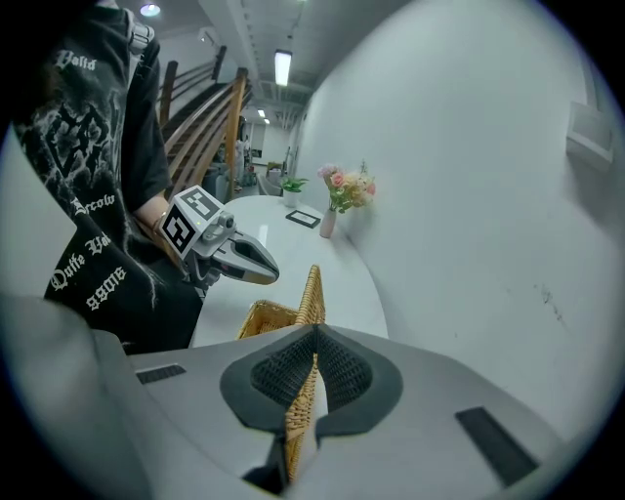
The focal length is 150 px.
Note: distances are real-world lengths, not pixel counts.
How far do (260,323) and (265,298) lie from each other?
9.5 centimetres

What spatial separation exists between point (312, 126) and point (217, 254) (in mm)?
2531

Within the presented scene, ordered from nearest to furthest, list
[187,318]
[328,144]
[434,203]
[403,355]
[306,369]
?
[403,355] → [306,369] → [187,318] → [434,203] → [328,144]

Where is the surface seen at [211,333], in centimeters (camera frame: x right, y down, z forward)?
(-22.8, 18.0, 26.2)

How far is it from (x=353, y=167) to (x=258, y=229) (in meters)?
0.585

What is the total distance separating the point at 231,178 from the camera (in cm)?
249.8

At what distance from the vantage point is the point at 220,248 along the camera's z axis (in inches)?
8.21

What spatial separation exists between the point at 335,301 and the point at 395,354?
367 millimetres

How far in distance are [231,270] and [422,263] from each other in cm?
44.0

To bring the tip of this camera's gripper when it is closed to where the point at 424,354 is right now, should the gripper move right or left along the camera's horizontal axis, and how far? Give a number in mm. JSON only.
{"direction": "right", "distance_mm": 60}

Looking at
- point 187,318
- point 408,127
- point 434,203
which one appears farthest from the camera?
point 408,127

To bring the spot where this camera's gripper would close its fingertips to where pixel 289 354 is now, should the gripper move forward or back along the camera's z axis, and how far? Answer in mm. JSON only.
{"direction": "back", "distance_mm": 31}

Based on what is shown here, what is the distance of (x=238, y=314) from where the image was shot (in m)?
0.316

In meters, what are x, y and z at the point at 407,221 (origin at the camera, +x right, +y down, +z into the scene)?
(0.281, -0.093, 0.403)

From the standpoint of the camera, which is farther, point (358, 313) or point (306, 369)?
point (358, 313)

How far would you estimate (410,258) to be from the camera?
15.21 inches

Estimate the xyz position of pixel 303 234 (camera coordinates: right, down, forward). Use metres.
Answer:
(-0.055, -0.077, 0.668)

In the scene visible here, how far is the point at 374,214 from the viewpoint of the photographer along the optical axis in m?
0.555

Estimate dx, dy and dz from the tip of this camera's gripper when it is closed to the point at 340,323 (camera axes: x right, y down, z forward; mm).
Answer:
(72, 133, 252)

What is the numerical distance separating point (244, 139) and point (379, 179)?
4.898m

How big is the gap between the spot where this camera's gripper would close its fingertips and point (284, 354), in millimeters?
37

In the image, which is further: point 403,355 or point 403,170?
point 403,170

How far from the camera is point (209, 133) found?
139.2 cm

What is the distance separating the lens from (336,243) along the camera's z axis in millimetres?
670

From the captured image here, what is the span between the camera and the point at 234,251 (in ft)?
0.728

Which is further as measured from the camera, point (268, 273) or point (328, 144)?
point (328, 144)

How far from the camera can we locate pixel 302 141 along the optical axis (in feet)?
8.648
